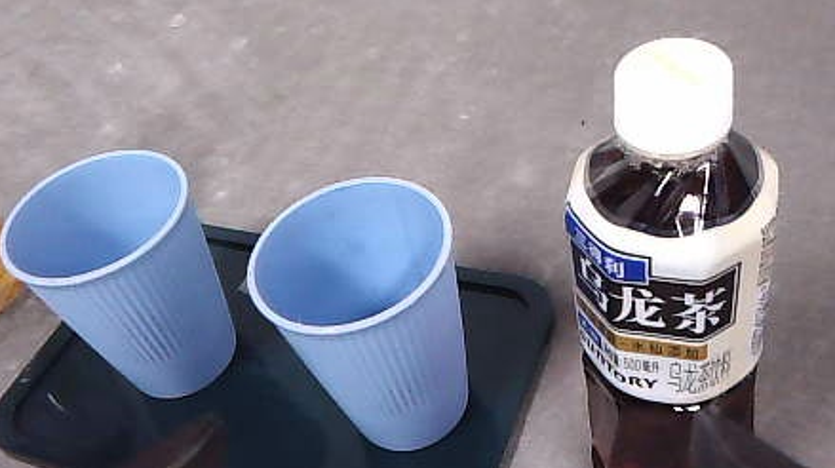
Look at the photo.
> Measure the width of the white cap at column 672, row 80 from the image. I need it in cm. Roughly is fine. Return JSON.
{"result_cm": 3}
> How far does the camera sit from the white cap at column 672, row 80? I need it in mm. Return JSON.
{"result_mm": 220}
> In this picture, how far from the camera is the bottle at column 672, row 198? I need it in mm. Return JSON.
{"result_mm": 230}
